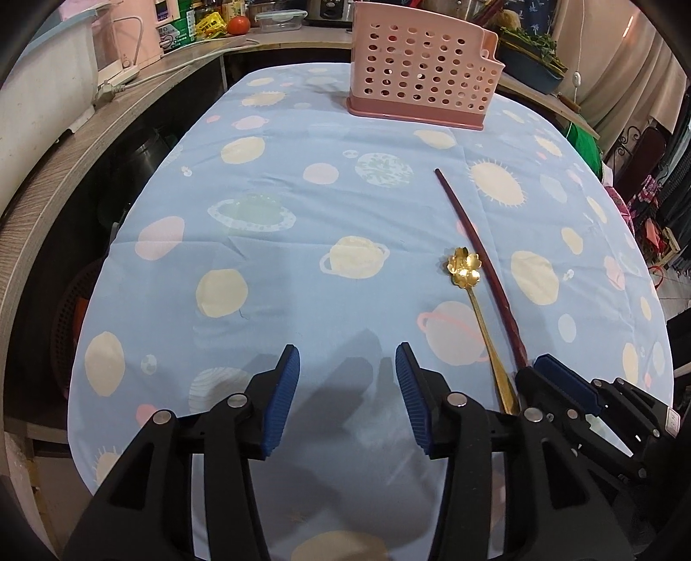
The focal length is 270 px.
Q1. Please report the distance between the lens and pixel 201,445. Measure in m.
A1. 0.063 m.

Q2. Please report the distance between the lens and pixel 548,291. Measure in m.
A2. 0.169 m.

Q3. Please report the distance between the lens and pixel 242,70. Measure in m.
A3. 0.515 m.

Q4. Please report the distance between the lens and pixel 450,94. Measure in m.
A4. 0.242 m.

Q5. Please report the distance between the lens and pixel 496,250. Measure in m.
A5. 0.184 m.

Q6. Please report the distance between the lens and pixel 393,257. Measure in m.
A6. 0.174 m.

